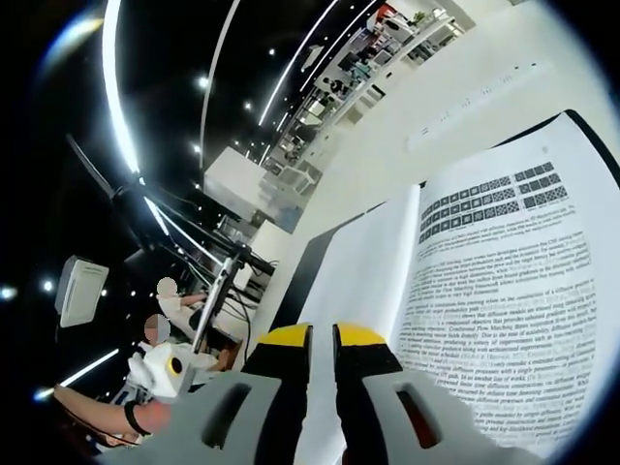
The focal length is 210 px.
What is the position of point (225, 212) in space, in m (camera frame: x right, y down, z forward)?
(-2.261, -0.596, 4.633)

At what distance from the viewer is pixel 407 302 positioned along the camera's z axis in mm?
145

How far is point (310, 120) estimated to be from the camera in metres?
4.321

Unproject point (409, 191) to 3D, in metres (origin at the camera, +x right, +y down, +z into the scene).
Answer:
(0.113, -0.056, 0.230)

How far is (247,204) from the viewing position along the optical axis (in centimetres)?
418.4

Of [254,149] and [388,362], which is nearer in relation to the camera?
[388,362]

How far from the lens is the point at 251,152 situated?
4590mm

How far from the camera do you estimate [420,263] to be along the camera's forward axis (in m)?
0.154

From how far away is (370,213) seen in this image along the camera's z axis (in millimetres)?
295

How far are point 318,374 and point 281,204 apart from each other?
156.99 inches

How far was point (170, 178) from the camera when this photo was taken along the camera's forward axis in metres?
3.202

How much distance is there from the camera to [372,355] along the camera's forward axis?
0.083 meters

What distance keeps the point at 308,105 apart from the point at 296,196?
2.558 metres

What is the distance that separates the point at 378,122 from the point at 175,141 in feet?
12.007

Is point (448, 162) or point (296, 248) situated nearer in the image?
point (448, 162)

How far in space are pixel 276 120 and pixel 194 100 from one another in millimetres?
2436

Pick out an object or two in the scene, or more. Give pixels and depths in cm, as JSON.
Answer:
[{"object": "printed page", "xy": [484, 263], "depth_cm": 10.1}]

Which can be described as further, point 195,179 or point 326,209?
point 195,179
